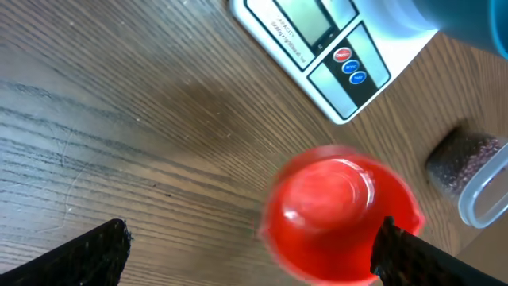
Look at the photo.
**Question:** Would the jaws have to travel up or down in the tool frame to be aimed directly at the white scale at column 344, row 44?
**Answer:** up

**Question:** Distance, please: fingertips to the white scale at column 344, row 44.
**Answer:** 159 mm

